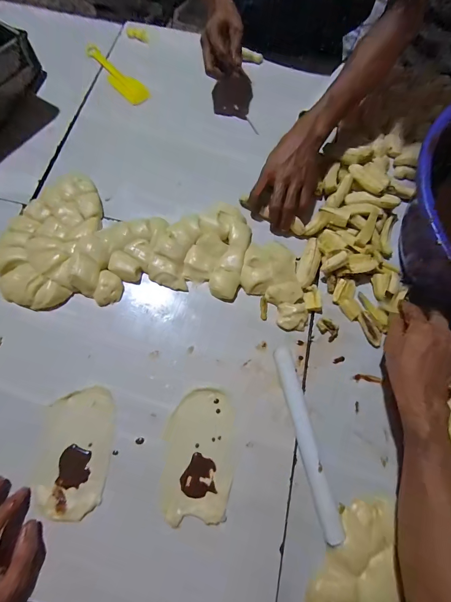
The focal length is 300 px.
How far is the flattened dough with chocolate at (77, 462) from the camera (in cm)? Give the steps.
Edges: (89, 387), (60, 522)
Actual size ≈ 17.6 cm
Size in the image = √((89 - 60)² + (522 - 387)²) = 138 px
Distance = focal length · actual size / size in the image = 300 · 17.6 / 138 = 38.3 cm
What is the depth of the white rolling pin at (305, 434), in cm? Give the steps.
Edges: (279, 347), (337, 546)
Actual size ≈ 26.9 cm
Size in the image = √((337 - 279)² + (546 - 347)²) = 207 px
Distance = focal length · actual size / size in the image = 300 · 26.9 / 207 = 39.0 cm
